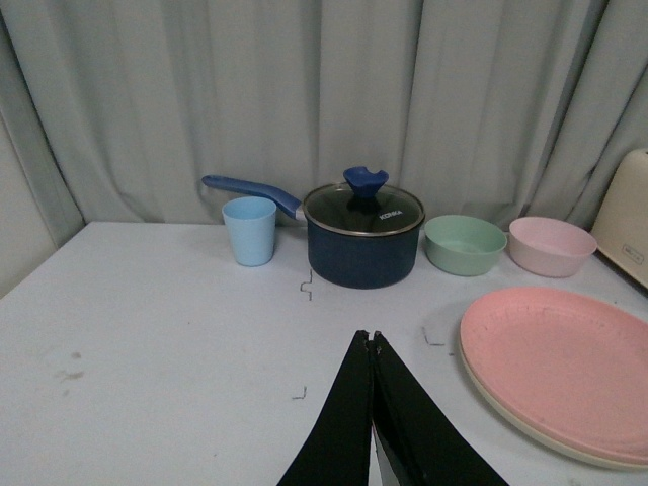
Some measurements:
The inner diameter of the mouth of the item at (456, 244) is 11.3 centimetres.
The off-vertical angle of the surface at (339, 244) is 7°.
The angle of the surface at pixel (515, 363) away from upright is 88°.
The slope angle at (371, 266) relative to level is 84°.
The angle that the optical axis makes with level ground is 31°.
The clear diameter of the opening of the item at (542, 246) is 11.3 centimetres.
